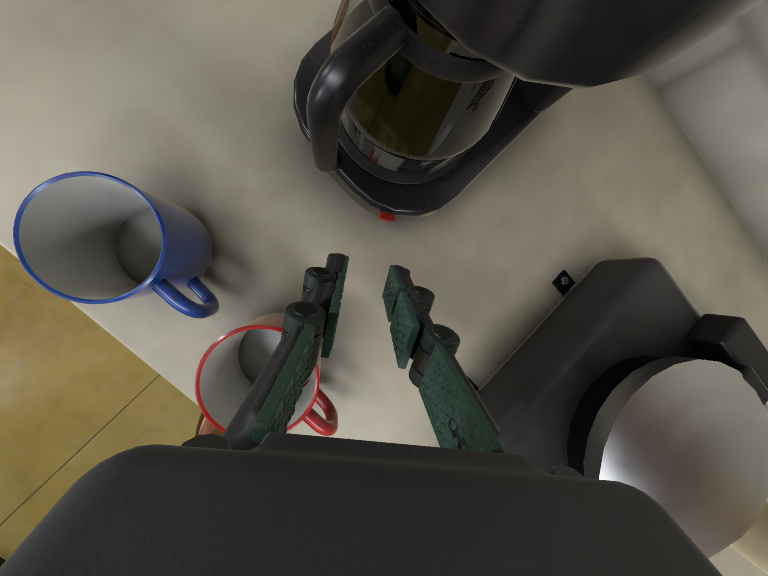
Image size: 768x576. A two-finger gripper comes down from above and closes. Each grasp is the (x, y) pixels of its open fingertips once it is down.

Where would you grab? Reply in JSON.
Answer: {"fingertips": [[133, 310], [178, 198]]}

